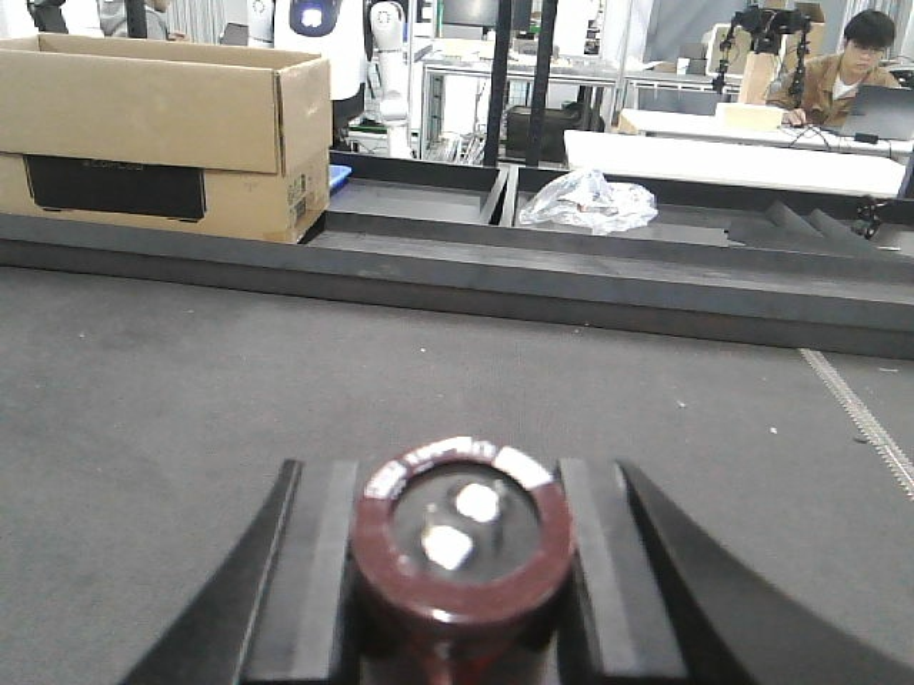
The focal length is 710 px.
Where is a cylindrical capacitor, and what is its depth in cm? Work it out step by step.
Pixel: (464, 541)
Edge pixels: (354, 560), (570, 560)
Span in pixels = 570 - 354 = 216 px
Real span ≈ 2.6 cm
Depth = focal length · real span / span in pixels = 710 · 2.6 / 216 = 8.5 cm
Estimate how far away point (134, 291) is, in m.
0.96
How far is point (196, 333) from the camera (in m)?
0.86
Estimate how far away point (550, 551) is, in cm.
8.7
